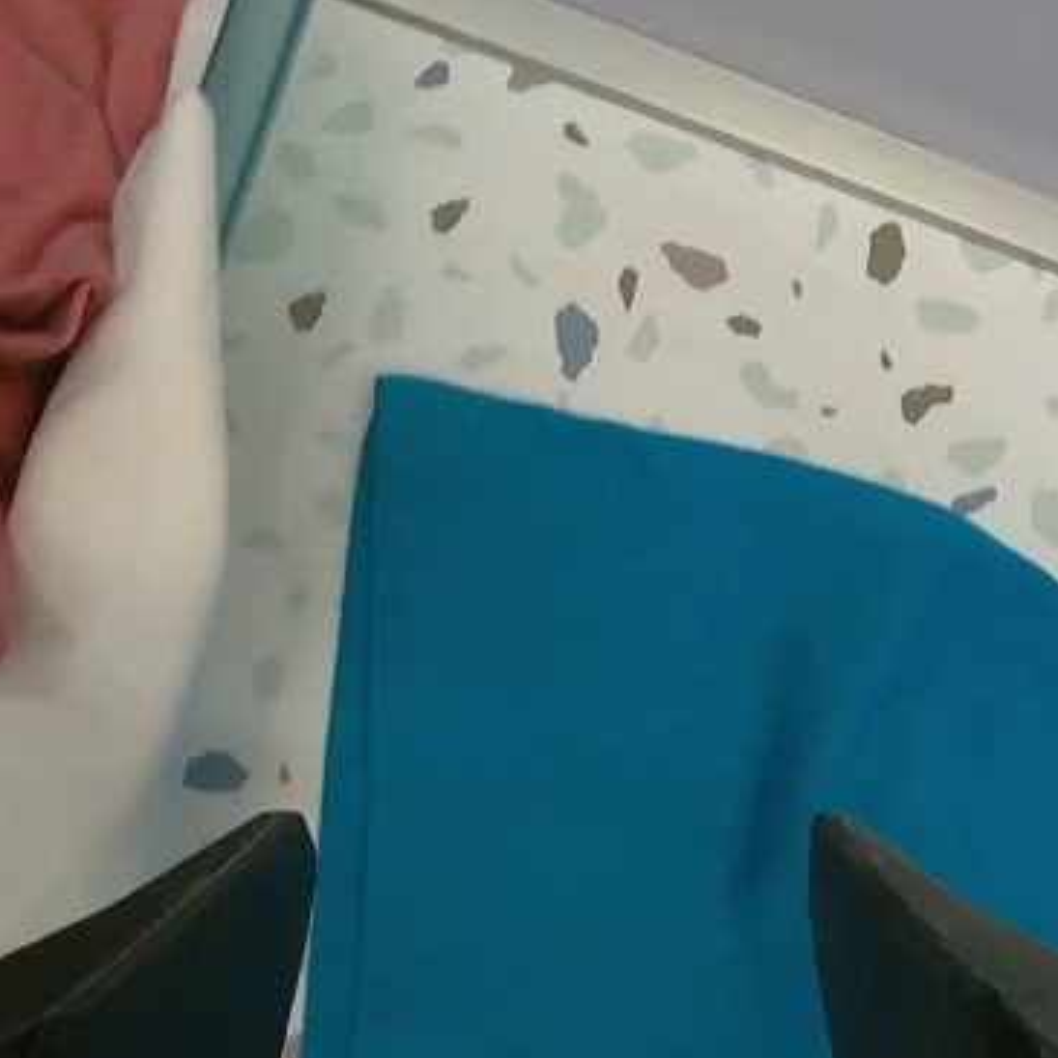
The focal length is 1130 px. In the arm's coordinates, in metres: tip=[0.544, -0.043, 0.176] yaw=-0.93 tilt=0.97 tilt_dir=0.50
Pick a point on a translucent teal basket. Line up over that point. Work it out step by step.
Translucent teal basket: at (262, 1)
Where the gripper would land: (465, 809)
Gap right in the picture ≈ -0.050 m
Gap up in the picture ≈ 0.165 m
Picture right, in the arm's axes = (cos(yaw), sin(yaw)) = (cos(-0.93), sin(-0.93)) = (0.598, -0.802)
Picture up, in the arm's axes = (-sin(yaw), cos(yaw)) = (0.802, 0.598)
Move = gap right · picture right + gap up · picture up = -0.050 · (0.598, -0.802) + 0.165 · (0.802, 0.598) = (0.102, 0.139) m
Target = tip + move = (0.544, -0.043) + (0.102, 0.139) = (0.646, 0.096) m
Distance to move = √(0.102² + 0.139²) = 0.172 m
Lined up already (within 0.02 m)? 0.172 ≥ 0.02, so no
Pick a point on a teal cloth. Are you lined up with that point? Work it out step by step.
Teal cloth: at (636, 653)
Where the gripper would land: (465, 809)
Gap right in the picture ≈ 0.047 m
Gap up in the picture ≈ 0.043 m
Picture right, in the arm's axes = (cos(yaw), sin(yaw)) = (cos(-0.93), sin(-0.93)) = (0.598, -0.802)
Picture up, in the arm's axes = (-sin(yaw), cos(yaw)) = (0.802, 0.598)
Move = gap right · picture right + gap up · picture up = 0.047 · (0.598, -0.802) + 0.043 · (0.802, 0.598) = (0.063, -0.012) m
Target = tip + move = (0.544, -0.043) + (0.063, -0.012) = (0.607, -0.055) m
Distance to move = √(0.063² + (-0.012)²) = 0.064 m
Lined up (within 0.02 m)? 0.064 ≥ 0.02, so no
